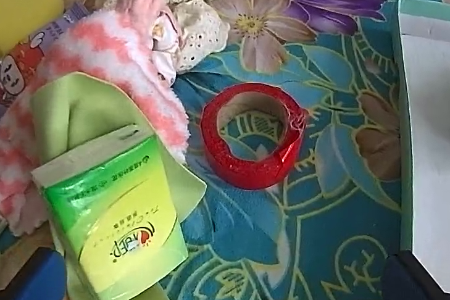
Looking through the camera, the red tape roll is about 0.203 meters away.
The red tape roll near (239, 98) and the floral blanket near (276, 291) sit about 0.101 meters from each other.
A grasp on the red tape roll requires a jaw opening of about 0.051 meters.
